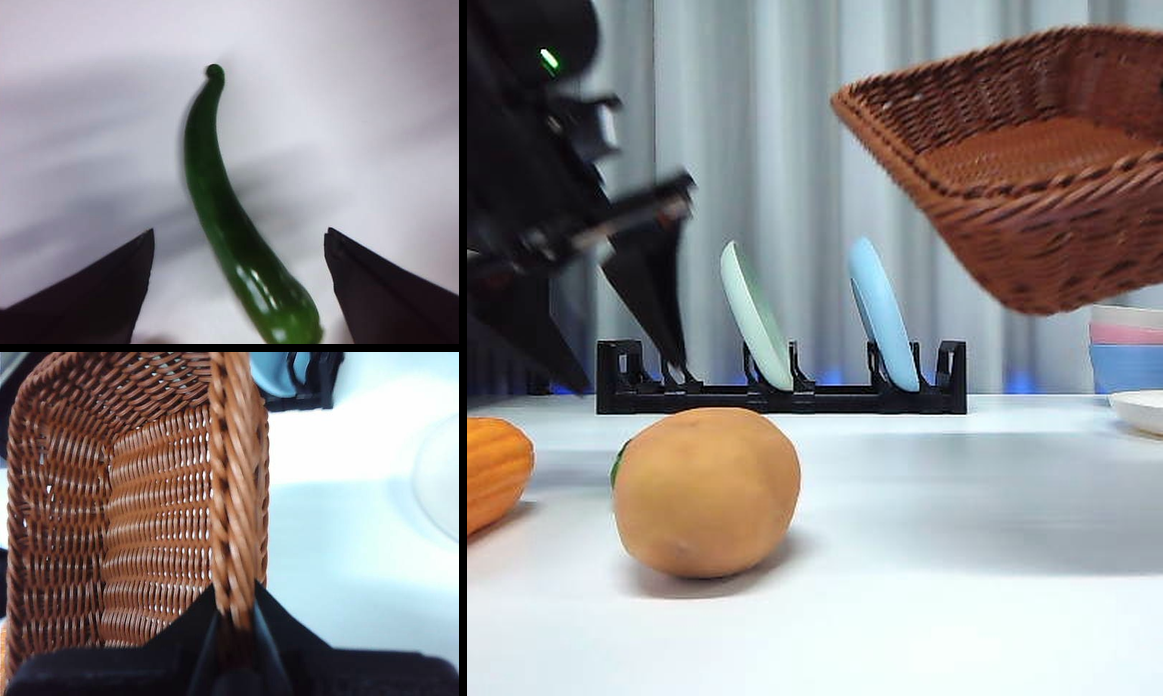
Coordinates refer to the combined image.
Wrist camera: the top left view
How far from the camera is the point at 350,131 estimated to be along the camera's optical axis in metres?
0.233

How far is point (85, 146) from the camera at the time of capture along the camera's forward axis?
0.646 feet

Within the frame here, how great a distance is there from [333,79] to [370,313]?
7.02 inches

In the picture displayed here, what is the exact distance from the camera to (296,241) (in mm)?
213

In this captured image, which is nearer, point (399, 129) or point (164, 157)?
point (164, 157)

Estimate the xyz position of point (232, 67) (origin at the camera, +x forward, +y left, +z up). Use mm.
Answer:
(224, -2, 68)

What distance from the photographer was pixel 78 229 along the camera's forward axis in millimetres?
190

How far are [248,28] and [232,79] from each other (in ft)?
0.130

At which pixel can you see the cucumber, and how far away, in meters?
[220,195], 0.180 meters

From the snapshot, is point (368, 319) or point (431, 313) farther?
point (368, 319)

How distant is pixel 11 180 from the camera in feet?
0.612

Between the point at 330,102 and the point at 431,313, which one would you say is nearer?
the point at 431,313

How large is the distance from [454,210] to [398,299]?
19.4cm

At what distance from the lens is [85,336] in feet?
0.279

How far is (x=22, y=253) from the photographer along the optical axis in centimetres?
18.2

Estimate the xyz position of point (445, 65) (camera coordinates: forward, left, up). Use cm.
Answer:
(25.5, -16.2, 8.1)

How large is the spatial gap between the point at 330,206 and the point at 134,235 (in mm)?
122

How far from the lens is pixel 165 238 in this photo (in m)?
0.198
